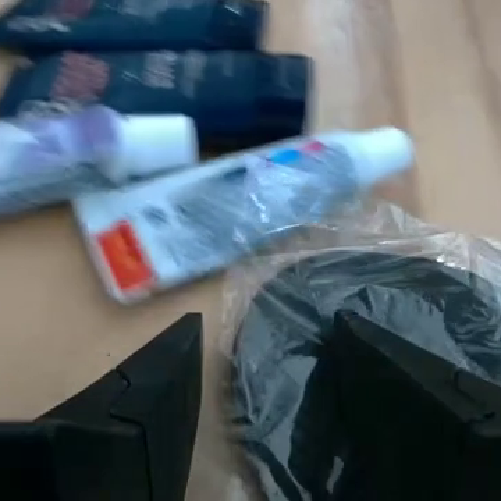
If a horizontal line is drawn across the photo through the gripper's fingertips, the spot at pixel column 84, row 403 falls below it.
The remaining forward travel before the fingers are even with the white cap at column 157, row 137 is 2.5 centimeters.
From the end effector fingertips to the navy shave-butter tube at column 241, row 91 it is 6.9 centimeters.
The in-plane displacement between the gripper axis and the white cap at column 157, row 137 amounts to 2.8 centimeters left and 4.3 centimeters up.
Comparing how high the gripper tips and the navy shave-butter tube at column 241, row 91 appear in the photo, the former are lower.
